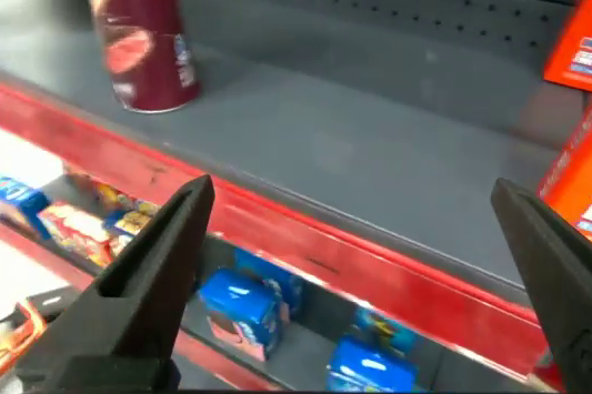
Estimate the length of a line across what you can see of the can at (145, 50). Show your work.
Physical size: about 5.6 cm
Edge pixels: (105, 62), (184, 40)
Size in pixels = sqrt((184 - 105)^2 + (62 - 40)^2) = 82 px
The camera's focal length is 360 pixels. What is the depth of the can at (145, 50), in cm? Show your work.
Distance = focal length * physical size / size in pixels = 360 * 5.6 / 82 = 24.6 cm
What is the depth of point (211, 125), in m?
0.272
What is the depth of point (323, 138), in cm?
26.7
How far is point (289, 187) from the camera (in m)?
0.230
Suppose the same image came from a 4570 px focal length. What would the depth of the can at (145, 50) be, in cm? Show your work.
Distance = focal length * physical size / size in pixels = 4570 * 5.6 / 82 = 312.1 cm
